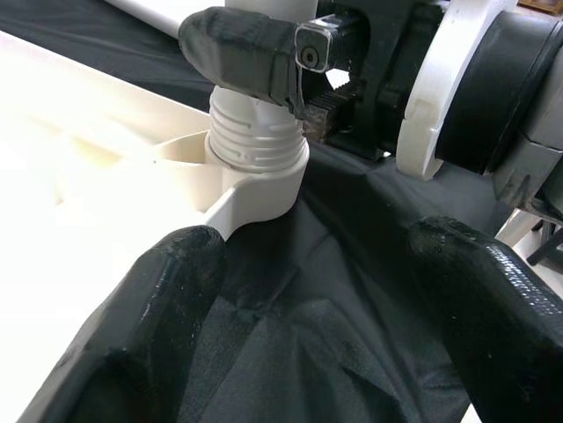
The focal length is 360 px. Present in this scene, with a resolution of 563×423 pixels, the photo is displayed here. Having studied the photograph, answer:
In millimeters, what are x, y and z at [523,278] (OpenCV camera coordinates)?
(43, 12, 64)

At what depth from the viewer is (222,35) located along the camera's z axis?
117 mm

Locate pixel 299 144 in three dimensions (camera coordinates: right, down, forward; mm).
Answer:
(7, -33, 174)

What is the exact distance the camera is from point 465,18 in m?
0.086

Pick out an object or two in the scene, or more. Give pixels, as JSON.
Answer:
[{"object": "white tabletop", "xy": [79, 175]}]

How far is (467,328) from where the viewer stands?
0.072 meters

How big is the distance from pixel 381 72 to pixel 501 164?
0.141ft

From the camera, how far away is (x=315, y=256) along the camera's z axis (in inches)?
7.60

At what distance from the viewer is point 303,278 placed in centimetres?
18.1

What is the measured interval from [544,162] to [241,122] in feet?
0.354

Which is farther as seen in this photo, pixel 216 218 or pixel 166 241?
pixel 216 218

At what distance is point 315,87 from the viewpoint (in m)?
0.113

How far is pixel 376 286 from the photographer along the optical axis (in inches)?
7.32

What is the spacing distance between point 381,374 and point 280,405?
0.153ft

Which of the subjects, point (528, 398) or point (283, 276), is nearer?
point (528, 398)

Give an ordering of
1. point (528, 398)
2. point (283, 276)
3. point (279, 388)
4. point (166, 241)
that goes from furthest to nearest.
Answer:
point (283, 276), point (279, 388), point (166, 241), point (528, 398)

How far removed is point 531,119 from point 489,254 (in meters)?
0.044

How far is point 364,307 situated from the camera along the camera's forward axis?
0.573 feet
